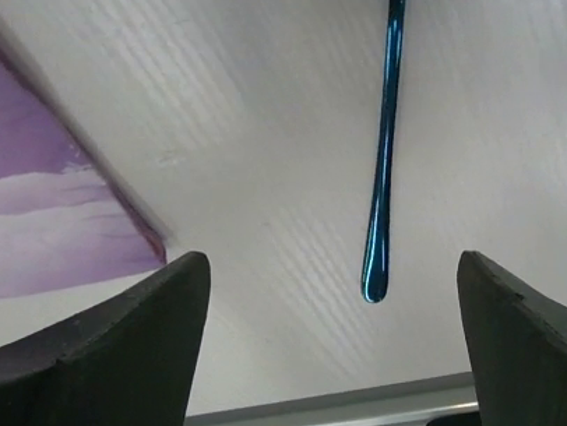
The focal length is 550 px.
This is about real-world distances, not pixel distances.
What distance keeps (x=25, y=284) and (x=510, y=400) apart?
0.232 metres

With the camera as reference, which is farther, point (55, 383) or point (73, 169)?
point (73, 169)

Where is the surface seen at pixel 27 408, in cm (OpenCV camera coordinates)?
(-3.0, 2.3, 6.8)

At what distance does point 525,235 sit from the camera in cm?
20.3

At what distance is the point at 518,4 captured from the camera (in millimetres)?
143

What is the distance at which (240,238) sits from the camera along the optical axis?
0.227 metres

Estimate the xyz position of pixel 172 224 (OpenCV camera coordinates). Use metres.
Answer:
(-0.044, 0.004, 0.226)

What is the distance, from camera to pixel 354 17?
0.504 ft

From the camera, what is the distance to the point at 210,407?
33.6 cm

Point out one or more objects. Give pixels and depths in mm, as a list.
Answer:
- spoon (387, 125): 175 mm

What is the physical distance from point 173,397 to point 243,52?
100 millimetres

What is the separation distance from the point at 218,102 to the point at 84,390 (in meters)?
0.117

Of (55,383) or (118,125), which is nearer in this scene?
(55,383)

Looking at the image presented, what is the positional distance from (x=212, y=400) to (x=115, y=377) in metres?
0.253

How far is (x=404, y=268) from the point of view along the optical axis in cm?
22.7

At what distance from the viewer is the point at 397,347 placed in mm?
267

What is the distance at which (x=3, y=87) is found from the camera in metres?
0.186

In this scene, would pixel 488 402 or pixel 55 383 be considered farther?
pixel 488 402
